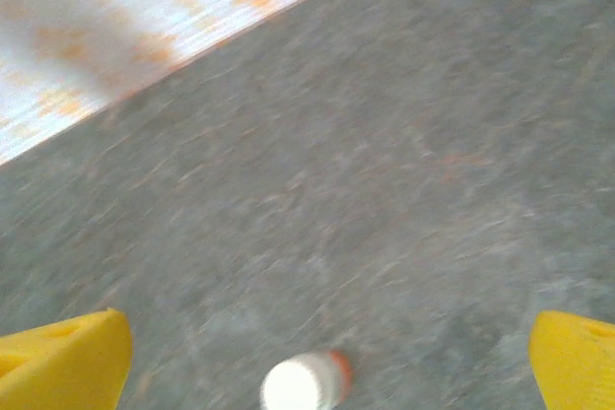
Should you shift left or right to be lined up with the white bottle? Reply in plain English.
To center on the white bottle, the arm must translate left.

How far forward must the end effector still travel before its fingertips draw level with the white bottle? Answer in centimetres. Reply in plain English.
The white bottle lies ahead of the gripper tips, along the gripper axis, by 10.4 cm.

